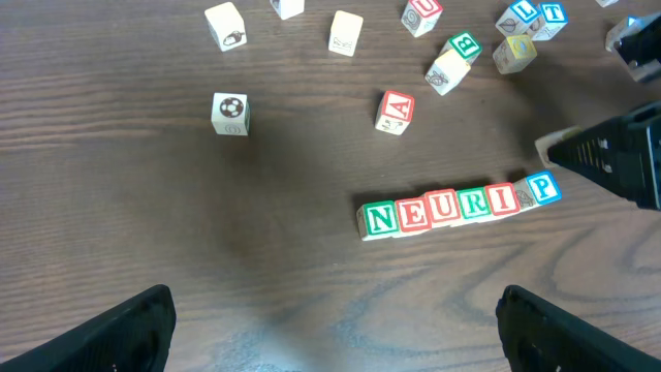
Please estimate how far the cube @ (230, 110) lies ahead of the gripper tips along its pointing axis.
23.7 centimetres
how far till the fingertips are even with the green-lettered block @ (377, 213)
18.6 centimetres
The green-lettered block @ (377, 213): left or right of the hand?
Right
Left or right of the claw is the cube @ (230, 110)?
Left
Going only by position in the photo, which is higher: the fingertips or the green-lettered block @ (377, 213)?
The green-lettered block @ (377, 213)
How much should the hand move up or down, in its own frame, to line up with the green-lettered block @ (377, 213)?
Down by 8.0 centimetres
